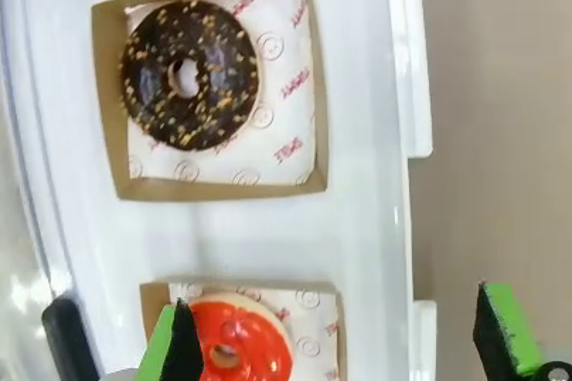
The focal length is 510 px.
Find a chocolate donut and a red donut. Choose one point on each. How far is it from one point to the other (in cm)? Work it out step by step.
Chocolate donut: pixel (189, 78), depth ~ 31.1 cm
Red donut: pixel (241, 349), depth ~ 33.9 cm
Gap across the image ~ 18.5 cm
Depth gap = 33.9 - 31.1 = 2.8 cm
Total distance = sqrt(gap across the image**2 + depth gap**2) = sqrt(18.5**2 + 2.8**2) = 18.7 cm
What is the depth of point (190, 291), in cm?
34.7
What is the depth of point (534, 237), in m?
0.325
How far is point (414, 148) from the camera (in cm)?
29.9
